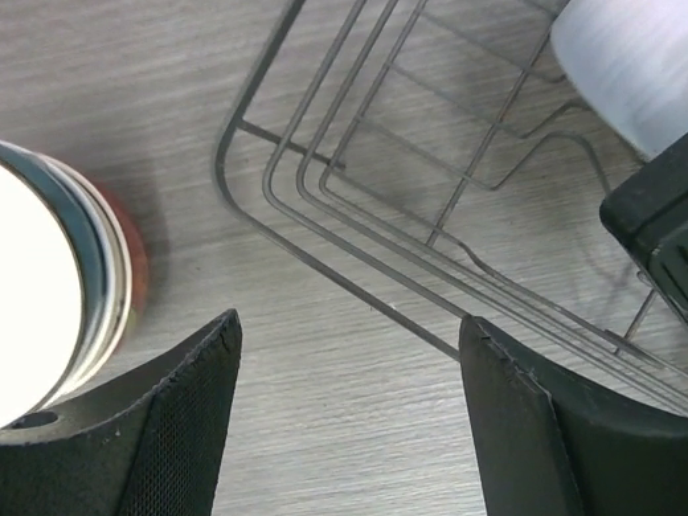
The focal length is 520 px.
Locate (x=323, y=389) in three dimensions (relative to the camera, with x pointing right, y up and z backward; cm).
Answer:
(-1.1, -7.3, -28.9)

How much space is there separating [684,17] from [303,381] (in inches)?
9.26

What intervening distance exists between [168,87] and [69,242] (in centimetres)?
13.7

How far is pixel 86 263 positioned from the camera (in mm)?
197

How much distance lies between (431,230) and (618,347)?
0.119m

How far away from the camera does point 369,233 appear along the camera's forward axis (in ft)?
0.929

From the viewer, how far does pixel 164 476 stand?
89mm

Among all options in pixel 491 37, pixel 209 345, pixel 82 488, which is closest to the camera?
pixel 82 488

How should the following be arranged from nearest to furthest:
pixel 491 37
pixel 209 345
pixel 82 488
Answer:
pixel 82 488, pixel 209 345, pixel 491 37

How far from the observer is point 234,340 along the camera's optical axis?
144mm

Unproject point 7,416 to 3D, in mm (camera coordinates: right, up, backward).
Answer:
(-120, -56, -188)

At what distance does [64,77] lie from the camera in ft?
0.971

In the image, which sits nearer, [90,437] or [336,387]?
[90,437]

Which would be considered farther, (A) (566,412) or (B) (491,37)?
(B) (491,37)

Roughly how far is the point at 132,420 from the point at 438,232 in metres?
0.219

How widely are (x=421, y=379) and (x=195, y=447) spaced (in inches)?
7.65

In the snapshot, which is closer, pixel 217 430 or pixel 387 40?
pixel 217 430

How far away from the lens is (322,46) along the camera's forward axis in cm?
28.1

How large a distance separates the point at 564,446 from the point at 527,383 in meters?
0.017

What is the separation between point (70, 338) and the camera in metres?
0.188

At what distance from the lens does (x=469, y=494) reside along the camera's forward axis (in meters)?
0.284

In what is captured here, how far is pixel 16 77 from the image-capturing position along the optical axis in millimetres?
298

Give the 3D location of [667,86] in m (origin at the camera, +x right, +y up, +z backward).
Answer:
(0.106, 0.056, -0.164)
